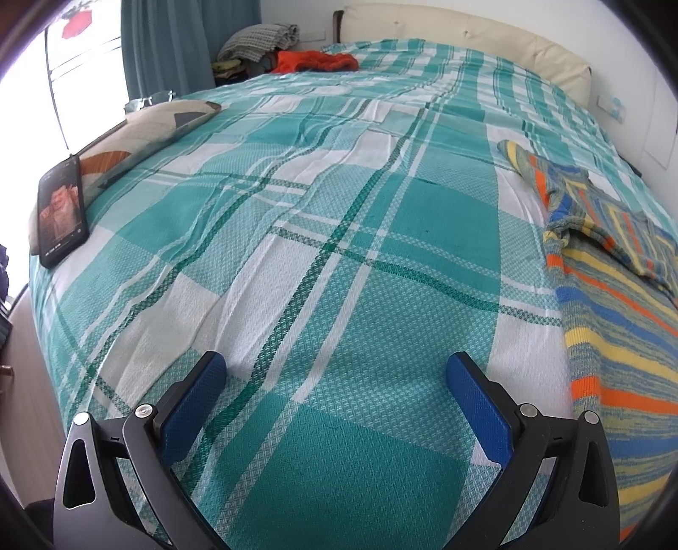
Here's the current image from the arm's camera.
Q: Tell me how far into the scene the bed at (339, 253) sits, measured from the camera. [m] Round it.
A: ~0.13 m
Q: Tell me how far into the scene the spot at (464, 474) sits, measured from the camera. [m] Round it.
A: ~0.06 m
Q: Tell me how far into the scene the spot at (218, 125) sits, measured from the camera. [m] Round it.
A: ~0.31 m
